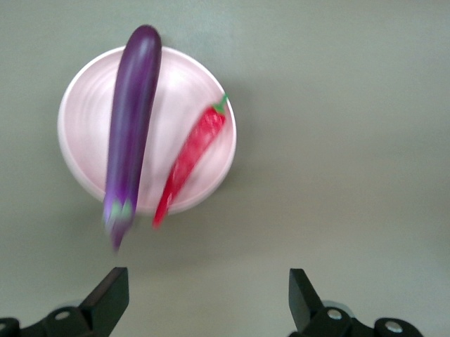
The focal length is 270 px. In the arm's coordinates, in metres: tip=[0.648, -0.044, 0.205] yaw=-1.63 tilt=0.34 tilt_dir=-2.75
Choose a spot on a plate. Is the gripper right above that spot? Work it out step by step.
Plate: at (81, 134)
Going straight down, the gripper lands at: (195, 165)
Error right in the picture ≈ -0.129 m
Error up in the picture ≈ 0.042 m
Picture right, in the arm's axes = (cos(yaw), sin(yaw)) = (cos(-1.63), sin(-1.63)) = (-0.059, -0.998)
Picture up, in the arm's axes = (-sin(yaw), cos(yaw)) = (0.998, -0.059)
Move = error right × picture right + error up × picture up = -0.129 × (-0.059, -0.998) + 0.042 × (0.998, -0.059) = (0.050, 0.126) m
New position = tip + move = (0.648, -0.044) + (0.050, 0.126) = (0.698, 0.082) m
Length of the move = √(0.050² + 0.126²) = 0.136 m
Lined up (within 0.02 m)? 0.136 ≥ 0.02, so no
